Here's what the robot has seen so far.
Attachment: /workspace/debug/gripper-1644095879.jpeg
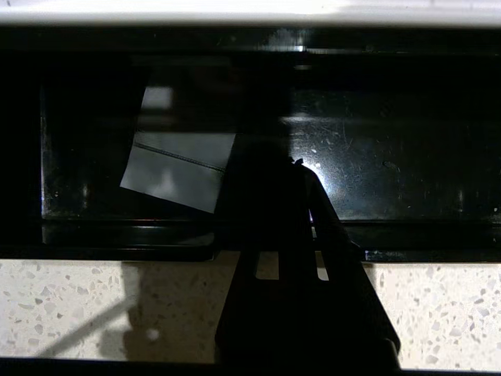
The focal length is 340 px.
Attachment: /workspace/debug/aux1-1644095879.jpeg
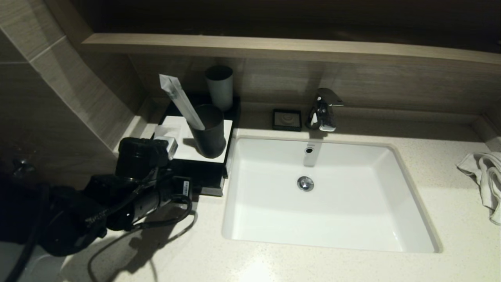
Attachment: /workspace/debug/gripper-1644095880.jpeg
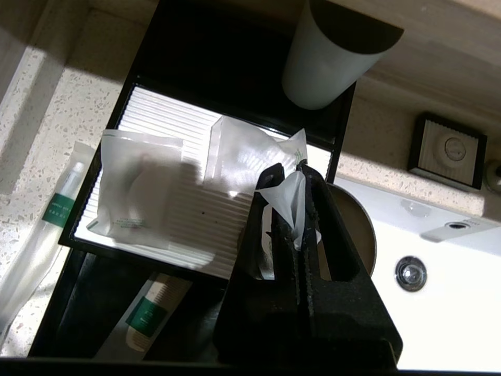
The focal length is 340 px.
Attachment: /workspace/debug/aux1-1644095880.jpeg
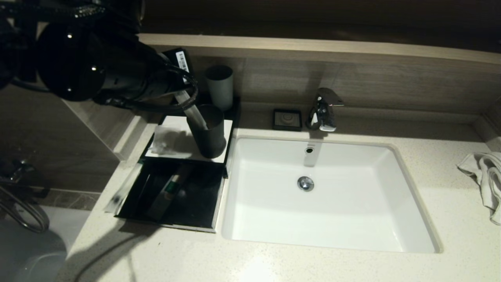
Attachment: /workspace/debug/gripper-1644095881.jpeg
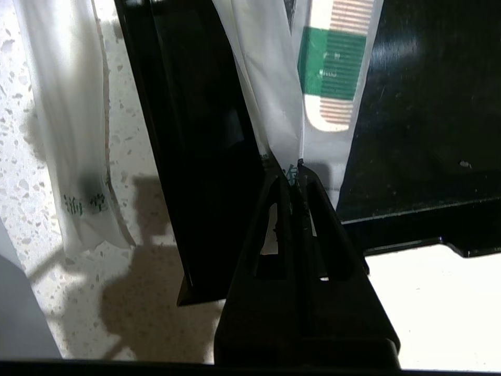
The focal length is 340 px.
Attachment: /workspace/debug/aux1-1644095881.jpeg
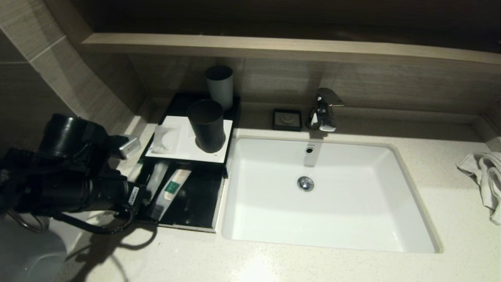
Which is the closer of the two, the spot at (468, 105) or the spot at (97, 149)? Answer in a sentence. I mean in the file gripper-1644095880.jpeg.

I'd say the spot at (97, 149).

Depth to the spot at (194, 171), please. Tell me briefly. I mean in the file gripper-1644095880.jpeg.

Approximately 30.9 centimetres.

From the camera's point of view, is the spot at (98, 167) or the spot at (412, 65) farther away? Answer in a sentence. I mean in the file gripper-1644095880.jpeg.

That would be the spot at (412, 65).

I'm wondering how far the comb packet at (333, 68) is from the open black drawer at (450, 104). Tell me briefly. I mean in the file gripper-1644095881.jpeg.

Approximately 6.5 centimetres.

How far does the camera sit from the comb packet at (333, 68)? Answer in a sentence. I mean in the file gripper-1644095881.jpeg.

The camera is 15.3 centimetres from the comb packet at (333, 68).

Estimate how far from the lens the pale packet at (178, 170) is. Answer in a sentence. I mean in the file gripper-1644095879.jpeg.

The pale packet at (178, 170) sits about 14.4 centimetres away.

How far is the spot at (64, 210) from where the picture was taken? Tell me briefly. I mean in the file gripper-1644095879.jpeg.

Estimated at 14.4 centimetres.

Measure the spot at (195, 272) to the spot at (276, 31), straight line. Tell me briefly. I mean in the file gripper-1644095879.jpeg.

roughly 11.0 centimetres

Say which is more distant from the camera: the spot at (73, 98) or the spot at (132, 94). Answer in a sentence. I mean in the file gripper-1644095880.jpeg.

That would be the spot at (73, 98).

